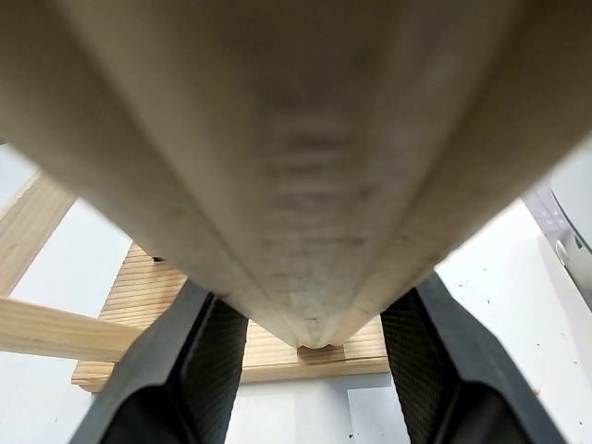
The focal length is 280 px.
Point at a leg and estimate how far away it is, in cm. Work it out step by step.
Location: (305, 166)
Edge pixels: (48, 173), (546, 173)
Size in the image = 546 - 48 = 498 px
Physical size: about 7.1 cm
Depth = focal length * physical size / size in the image = 280 * 7.1 / 498 = 4.0 cm
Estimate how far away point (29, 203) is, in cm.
12.4
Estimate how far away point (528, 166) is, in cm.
3.9
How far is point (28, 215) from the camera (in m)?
0.123
